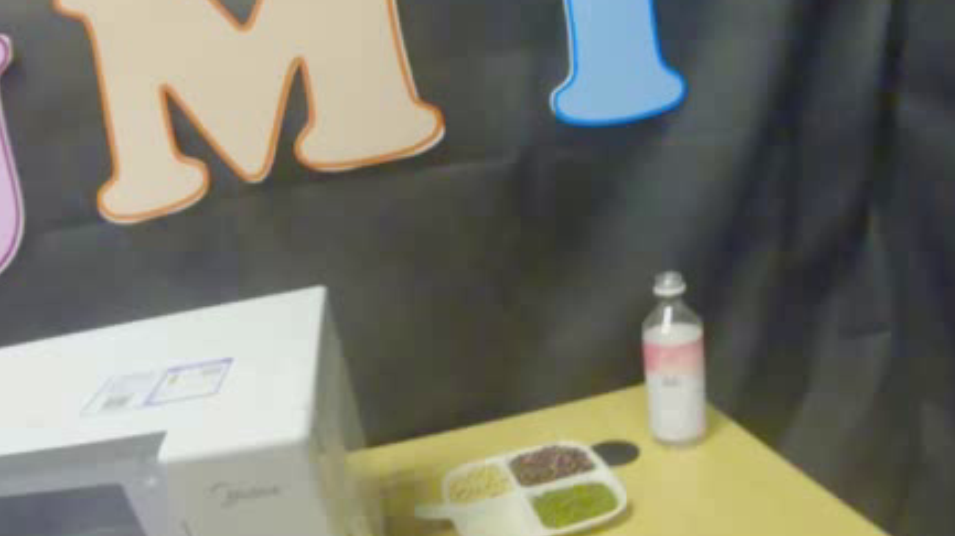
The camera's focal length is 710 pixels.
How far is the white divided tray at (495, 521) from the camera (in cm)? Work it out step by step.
True size ≈ 16.3 cm
Edge pixels: (437, 519), (615, 473)
Size in pixels = √((615 - 437)² + (519 - 473)²) = 184 px
Depth = focal length × true size / size in pixels = 710 × 16.3 / 184 = 62.9 cm
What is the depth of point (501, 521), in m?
0.57
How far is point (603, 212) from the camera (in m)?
0.74
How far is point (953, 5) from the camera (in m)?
0.63
